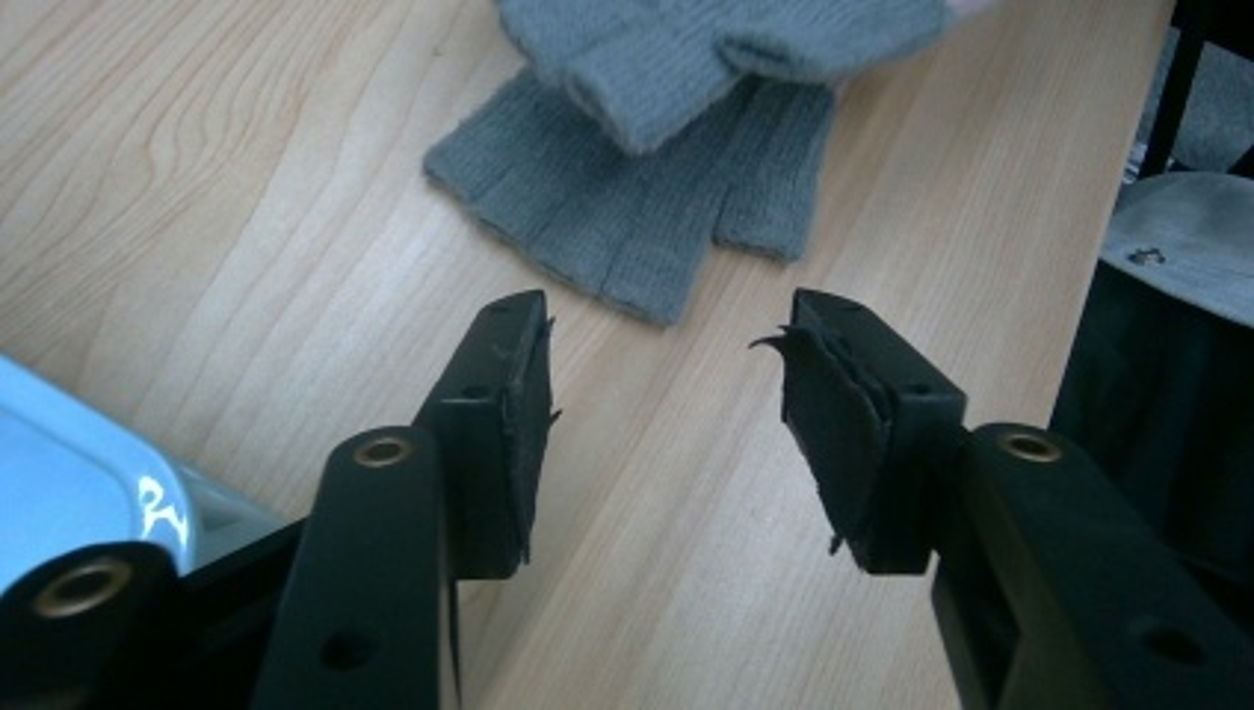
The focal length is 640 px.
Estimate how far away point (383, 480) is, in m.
0.070
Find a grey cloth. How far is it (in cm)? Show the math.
Location: (616, 217)
Edges: (449, 191), (810, 205)
Size in pixels = sqrt((810 - 449)^2 + (205 - 191)^2) = 361 px
Physical size: about 11.4 cm
Distance = focal length * physical size / size in pixels = 640 * 11.4 / 361 = 20.2 cm
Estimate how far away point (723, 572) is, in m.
0.174
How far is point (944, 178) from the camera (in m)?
0.227
